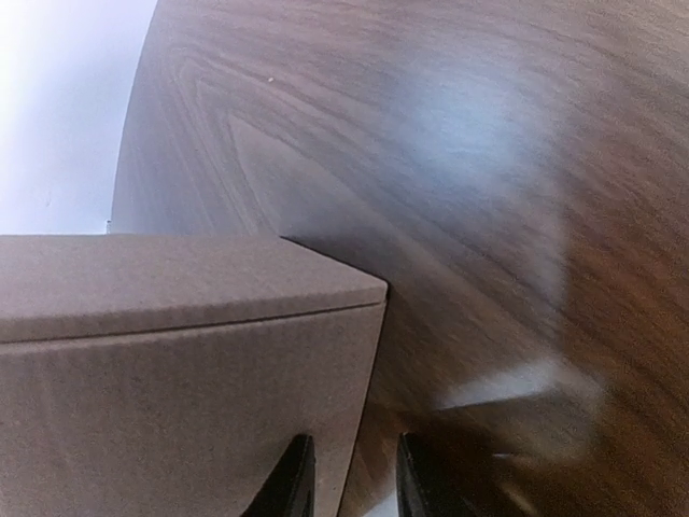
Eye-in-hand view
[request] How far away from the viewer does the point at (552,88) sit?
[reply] 7.1 cm.
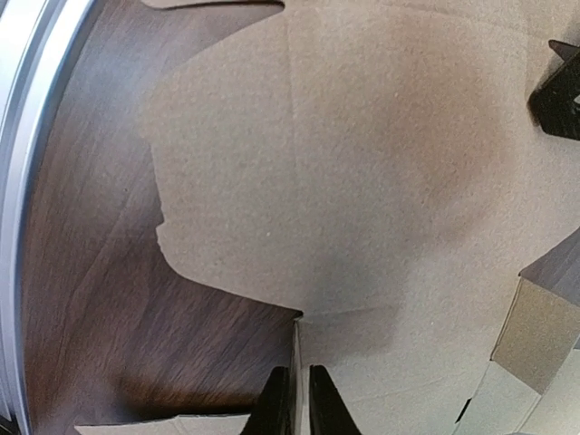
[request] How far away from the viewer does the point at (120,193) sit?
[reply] 9.0 cm.
